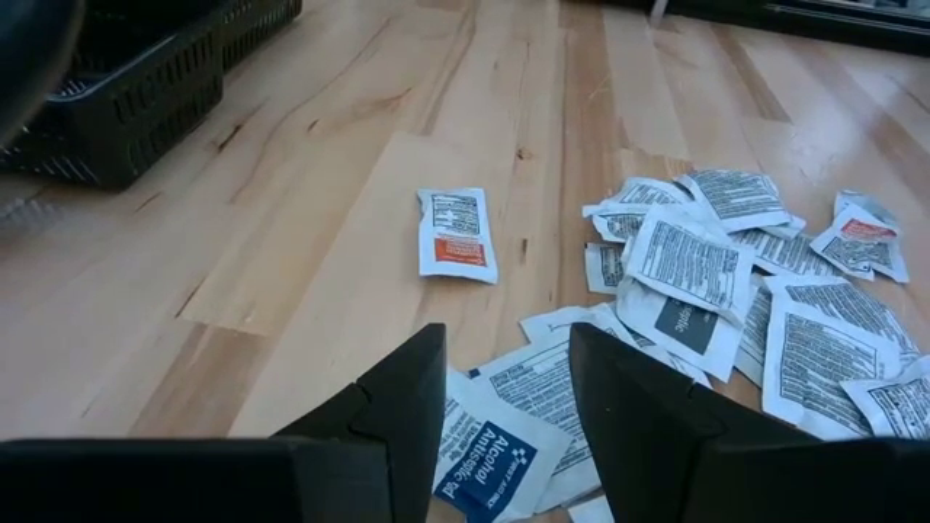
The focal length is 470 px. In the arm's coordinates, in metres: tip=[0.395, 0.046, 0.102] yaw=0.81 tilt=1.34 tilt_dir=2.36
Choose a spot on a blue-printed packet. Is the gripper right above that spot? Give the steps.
Blue-printed packet: at (487, 445)
Going straight down, the gripper lands at: (494, 468)
Offset right in the image ≈ -0.001 m
Offset up in the image ≈ 0.007 m
Image right, in the arm's axes = (cos(yaw), sin(yaw)) = (cos(0.81), sin(0.81)) = (0.689, 0.724)
Image up, in the arm's axes = (-sin(yaw), cos(yaw)) = (-0.724, 0.689)
Move = offset right · image right + offset up · image up = -0.001 · (0.689, 0.724) + 0.007 · (-0.724, 0.689) = (-0.006, 0.004) m
New position = tip + move = (0.395, 0.046) + (-0.006, 0.004) = (0.389, 0.050) m
Distance to move = √((-0.006)² + 0.004²) = 0.007 m
Lined up (within 0.02 m)? 0.007 < 0.02, so yes
